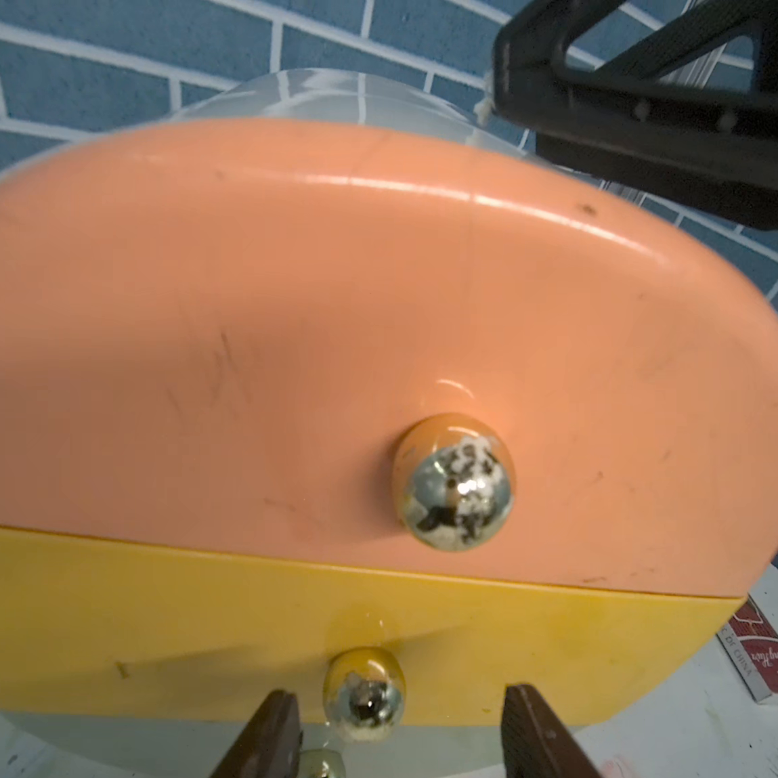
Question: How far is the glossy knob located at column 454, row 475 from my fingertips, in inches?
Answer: 2.0

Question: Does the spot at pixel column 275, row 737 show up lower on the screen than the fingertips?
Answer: yes

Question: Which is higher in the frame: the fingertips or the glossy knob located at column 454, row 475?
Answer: the glossy knob located at column 454, row 475

